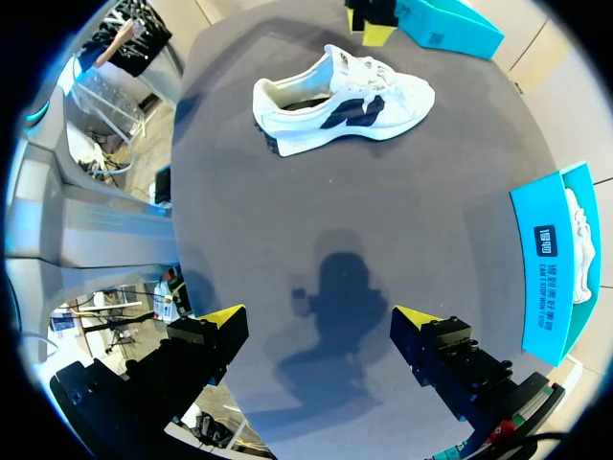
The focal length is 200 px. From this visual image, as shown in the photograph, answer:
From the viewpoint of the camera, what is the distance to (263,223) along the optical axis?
11.71 inches

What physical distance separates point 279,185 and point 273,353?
27.0 centimetres

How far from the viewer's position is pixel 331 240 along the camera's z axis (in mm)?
286

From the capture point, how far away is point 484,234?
259 mm

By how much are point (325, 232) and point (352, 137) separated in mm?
157

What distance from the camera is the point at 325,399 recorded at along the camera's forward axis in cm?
27.1

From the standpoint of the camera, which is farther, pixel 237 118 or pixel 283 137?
pixel 237 118

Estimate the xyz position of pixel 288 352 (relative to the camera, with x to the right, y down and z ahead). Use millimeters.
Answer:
(-50, 187, 283)

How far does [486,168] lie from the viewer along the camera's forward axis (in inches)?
10.34

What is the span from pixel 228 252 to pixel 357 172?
9.34 inches

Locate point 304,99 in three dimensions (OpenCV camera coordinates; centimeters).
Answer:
(-2.4, -21.1, 26.0)

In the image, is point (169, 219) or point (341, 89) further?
point (169, 219)

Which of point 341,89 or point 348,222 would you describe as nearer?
point 341,89

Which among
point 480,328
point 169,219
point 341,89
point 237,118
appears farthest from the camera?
point 169,219

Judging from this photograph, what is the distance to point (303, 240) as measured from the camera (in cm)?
29.0

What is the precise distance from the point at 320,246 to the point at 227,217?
16.0 cm

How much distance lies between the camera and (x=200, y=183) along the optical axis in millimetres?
315

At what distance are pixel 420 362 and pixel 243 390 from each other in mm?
378

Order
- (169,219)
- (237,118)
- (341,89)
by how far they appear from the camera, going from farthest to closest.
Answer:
1. (169,219)
2. (237,118)
3. (341,89)

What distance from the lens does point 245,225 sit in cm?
30.0

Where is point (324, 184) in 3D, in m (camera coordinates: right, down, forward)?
(0.006, -0.076, 0.291)

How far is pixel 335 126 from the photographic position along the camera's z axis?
0.849 ft

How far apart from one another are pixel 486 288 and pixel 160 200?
4.101 ft
